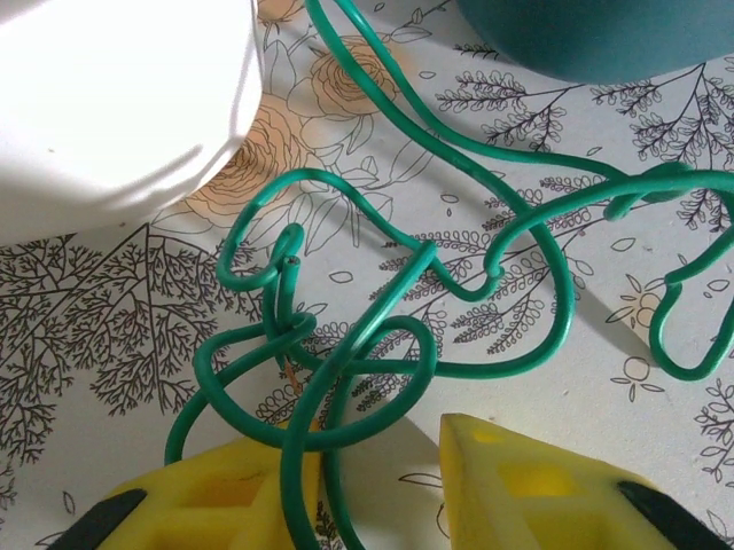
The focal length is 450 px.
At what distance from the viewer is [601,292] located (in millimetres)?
106

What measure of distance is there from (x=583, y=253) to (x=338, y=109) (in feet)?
0.25

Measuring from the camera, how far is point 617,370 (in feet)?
0.33

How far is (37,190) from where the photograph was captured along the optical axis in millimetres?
83

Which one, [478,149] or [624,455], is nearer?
[624,455]

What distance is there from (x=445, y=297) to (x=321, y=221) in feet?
0.12

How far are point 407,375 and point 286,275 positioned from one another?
35 mm

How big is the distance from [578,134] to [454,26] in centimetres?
5.0

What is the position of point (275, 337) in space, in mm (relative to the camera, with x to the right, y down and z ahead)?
(-21, 14, 100)

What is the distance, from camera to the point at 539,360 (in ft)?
0.33

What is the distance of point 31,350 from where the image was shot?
0.10m

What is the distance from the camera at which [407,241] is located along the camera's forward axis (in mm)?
111

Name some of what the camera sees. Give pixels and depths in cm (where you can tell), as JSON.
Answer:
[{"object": "green cable", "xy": [567, 304]}, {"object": "teal tray", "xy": [596, 34], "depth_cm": 10.0}, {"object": "white tray", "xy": [103, 92], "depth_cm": 6.9}]

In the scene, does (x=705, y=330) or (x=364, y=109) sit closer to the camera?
(x=705, y=330)

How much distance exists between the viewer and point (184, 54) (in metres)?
0.07

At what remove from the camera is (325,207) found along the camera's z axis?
0.12 metres

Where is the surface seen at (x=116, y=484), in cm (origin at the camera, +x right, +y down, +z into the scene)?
(-5.4, 4.4, 9.4)

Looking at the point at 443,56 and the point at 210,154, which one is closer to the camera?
the point at 210,154
